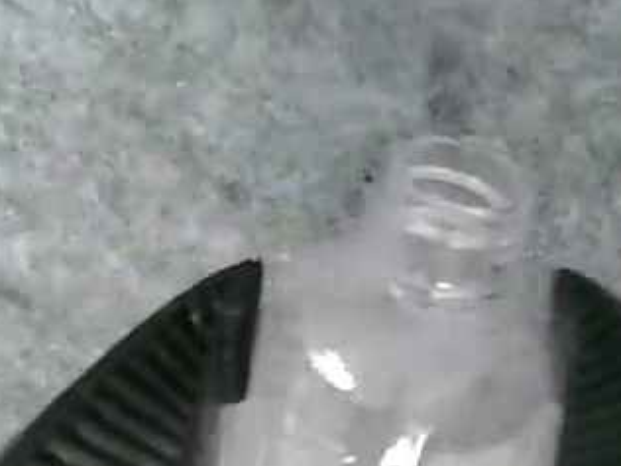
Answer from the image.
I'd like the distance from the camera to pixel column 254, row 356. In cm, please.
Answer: 12.6 centimetres.
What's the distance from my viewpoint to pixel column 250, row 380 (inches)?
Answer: 5.1 inches.
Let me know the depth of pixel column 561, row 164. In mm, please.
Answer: 128 millimetres.
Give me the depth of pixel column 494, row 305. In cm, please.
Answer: 12.5 centimetres.
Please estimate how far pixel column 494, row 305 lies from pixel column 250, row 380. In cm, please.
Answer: 3.6 centimetres.
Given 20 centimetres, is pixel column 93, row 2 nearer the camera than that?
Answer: Yes.
